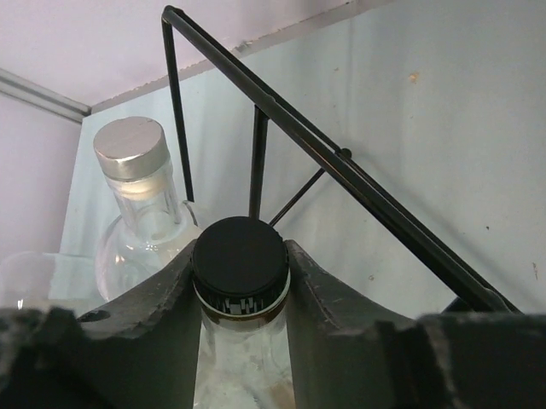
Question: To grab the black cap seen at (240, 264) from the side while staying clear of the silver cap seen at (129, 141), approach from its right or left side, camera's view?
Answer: right

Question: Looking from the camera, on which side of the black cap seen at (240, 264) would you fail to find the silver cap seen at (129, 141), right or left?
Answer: right

